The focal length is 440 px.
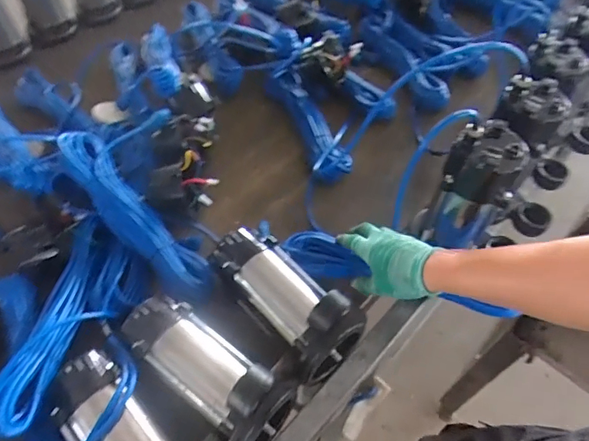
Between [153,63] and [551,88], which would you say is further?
[153,63]

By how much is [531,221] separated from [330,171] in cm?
34.8

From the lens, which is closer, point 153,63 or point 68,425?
point 68,425

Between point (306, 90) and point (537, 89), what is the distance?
465 millimetres

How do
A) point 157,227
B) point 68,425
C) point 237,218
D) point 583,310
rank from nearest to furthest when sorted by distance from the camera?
point 583,310
point 68,425
point 157,227
point 237,218

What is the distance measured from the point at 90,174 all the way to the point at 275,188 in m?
0.311

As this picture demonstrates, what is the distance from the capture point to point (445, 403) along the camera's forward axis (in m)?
1.272

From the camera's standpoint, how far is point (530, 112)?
601mm

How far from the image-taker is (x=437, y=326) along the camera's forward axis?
1.377m

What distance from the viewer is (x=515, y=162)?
21.76 inches

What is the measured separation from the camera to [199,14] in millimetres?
1077

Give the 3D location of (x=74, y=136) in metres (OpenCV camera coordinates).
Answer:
(-0.356, -0.135, 0.712)

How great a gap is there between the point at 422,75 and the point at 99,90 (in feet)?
2.218

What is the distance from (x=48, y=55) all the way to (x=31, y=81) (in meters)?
0.221

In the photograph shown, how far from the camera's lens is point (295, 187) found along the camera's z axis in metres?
0.812

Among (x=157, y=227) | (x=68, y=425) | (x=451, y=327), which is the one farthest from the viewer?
(x=451, y=327)

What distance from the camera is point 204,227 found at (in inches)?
29.11

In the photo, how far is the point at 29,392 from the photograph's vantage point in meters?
0.520

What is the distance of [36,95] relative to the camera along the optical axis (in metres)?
0.897

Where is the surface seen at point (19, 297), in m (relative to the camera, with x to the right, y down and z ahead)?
(-0.395, 0.111, 0.632)

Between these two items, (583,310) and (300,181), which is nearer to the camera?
(583,310)

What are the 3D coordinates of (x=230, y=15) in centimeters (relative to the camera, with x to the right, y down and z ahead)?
(-15.1, -48.5, 104.1)

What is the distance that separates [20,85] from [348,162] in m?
0.702
